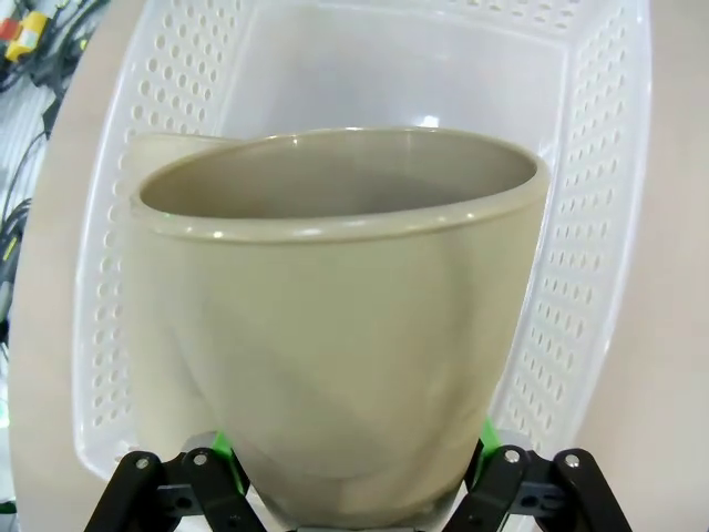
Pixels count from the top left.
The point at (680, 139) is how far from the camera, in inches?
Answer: I'd estimate 7.1 inches.
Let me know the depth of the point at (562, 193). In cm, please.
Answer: 18.2 centimeters from the camera.
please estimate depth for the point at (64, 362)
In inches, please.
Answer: Maybe 9.7 inches.
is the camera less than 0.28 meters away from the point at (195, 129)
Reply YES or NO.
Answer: YES
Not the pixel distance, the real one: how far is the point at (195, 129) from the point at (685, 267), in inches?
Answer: Roughly 11.5 inches in a straight line.
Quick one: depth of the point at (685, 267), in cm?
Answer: Depth: 17.9 centimeters.
